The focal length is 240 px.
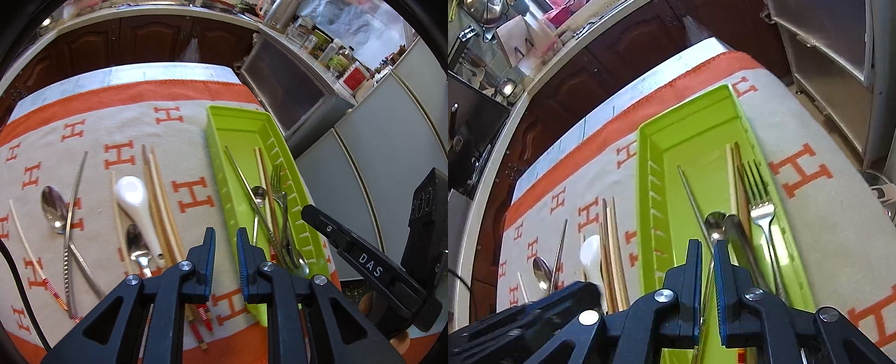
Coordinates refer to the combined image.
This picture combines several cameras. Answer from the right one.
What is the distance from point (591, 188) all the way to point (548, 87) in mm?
869

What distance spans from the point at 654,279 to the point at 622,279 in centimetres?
7.3

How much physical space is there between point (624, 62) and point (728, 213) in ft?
3.091

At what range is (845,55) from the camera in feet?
1.494

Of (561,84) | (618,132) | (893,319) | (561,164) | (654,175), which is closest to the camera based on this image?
(893,319)

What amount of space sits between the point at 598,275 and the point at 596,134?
28.6cm

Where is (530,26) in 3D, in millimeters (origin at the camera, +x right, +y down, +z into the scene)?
(-881, -914, 1032)

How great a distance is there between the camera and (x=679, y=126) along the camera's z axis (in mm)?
285

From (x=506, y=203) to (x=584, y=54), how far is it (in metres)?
0.660

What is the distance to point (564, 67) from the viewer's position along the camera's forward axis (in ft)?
2.944

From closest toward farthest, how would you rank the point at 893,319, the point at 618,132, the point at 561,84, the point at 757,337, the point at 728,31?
the point at 757,337 → the point at 893,319 → the point at 618,132 → the point at 728,31 → the point at 561,84

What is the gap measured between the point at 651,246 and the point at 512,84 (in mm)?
1305

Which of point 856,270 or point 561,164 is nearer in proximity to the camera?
point 856,270

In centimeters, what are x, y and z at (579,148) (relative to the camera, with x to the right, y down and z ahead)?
(-19.1, -6.8, 46.6)

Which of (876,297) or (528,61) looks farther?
(528,61)

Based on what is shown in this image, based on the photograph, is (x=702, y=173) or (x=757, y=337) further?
(x=702, y=173)

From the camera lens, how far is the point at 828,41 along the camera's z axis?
50.3 centimetres

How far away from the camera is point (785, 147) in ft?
0.720

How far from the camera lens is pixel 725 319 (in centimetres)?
7.0

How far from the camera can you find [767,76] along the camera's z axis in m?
0.291

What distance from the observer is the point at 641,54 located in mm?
927

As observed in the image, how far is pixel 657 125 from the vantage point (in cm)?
28.4

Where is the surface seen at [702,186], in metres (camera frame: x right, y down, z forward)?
(0.032, 0.005, 0.250)
